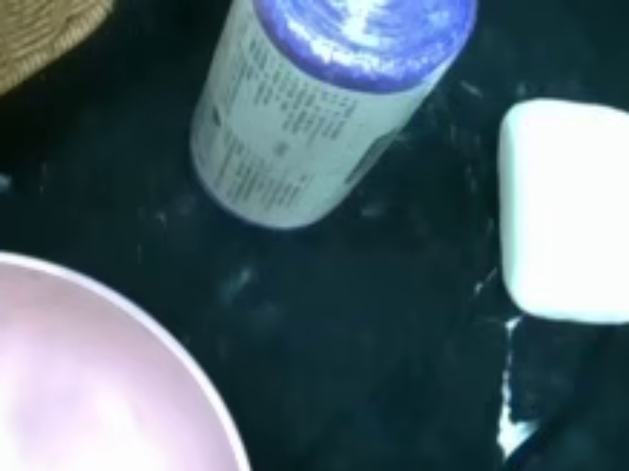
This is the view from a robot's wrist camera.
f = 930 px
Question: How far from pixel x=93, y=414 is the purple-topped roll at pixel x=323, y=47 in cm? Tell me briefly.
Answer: Estimated: 13.4 centimetres.

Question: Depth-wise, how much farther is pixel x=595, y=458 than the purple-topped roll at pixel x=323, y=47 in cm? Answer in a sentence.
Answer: Depth difference is 10.3 centimetres.

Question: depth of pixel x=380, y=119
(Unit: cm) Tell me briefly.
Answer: Estimated at 26.5 centimetres.

